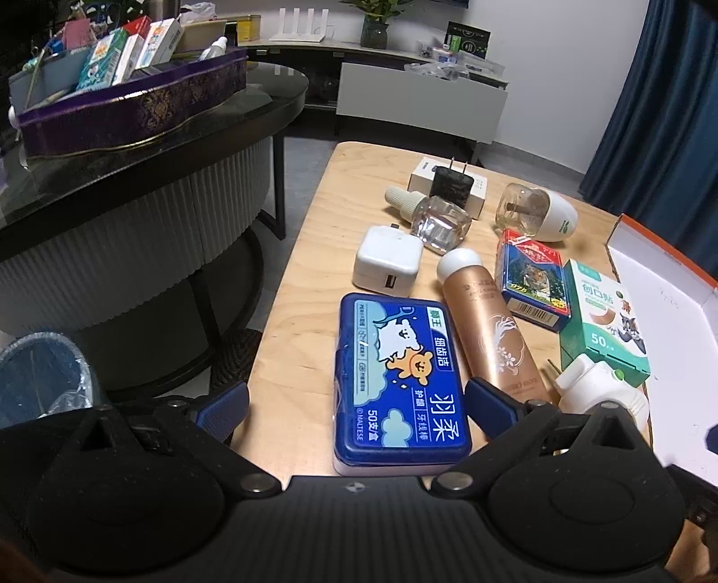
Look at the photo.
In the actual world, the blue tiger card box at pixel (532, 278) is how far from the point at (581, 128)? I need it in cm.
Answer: 175.5
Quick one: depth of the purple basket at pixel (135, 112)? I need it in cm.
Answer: 19.9
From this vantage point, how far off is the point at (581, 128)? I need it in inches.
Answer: 51.1
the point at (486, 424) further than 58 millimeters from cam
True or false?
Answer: true
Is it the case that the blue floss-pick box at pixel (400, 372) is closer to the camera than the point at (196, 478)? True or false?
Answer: false
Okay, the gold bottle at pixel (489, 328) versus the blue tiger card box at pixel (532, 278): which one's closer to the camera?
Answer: gold bottle
